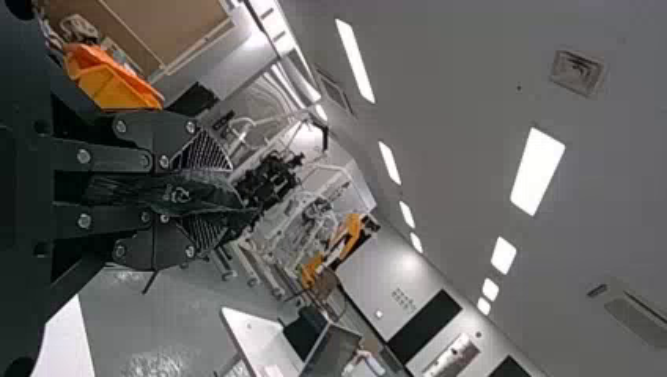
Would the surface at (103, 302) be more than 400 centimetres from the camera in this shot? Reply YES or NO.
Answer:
NO
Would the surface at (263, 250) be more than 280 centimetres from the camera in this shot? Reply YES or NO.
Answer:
YES
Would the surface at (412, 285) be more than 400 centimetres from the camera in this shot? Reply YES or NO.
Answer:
YES
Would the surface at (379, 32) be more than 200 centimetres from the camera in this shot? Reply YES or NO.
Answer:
YES
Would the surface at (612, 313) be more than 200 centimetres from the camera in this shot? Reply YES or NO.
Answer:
YES
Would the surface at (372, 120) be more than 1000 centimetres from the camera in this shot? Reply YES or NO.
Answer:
NO
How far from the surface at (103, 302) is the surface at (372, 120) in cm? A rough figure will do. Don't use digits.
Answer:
Four hundred thirty-one centimetres
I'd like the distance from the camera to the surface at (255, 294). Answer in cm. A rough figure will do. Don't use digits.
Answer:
Three hundred seventy-seven centimetres
